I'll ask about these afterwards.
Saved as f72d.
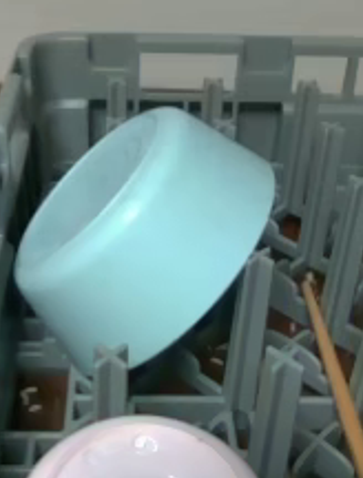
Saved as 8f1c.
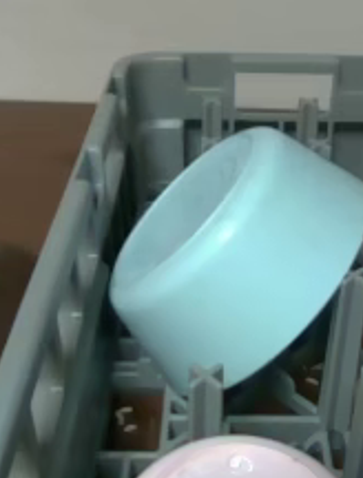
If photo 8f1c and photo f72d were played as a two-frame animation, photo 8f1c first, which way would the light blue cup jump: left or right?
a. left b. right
a.
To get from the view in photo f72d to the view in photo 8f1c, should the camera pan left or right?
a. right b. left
b.
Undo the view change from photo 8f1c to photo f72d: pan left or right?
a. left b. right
a.
